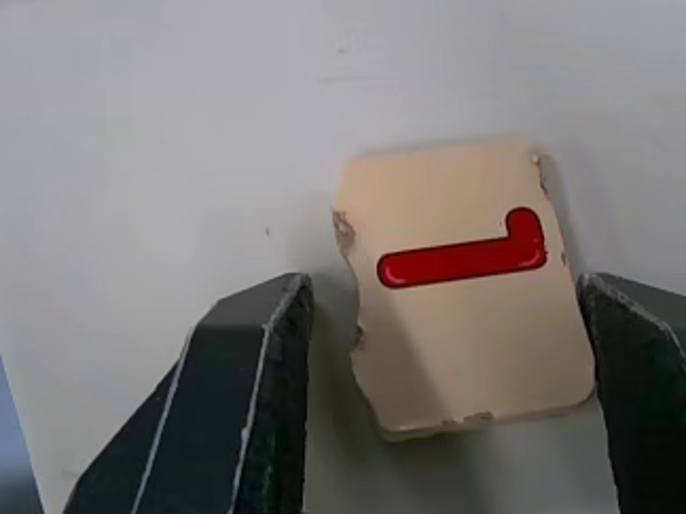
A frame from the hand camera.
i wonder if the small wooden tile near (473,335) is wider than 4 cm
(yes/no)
no

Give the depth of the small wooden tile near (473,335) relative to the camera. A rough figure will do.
~0.10 m

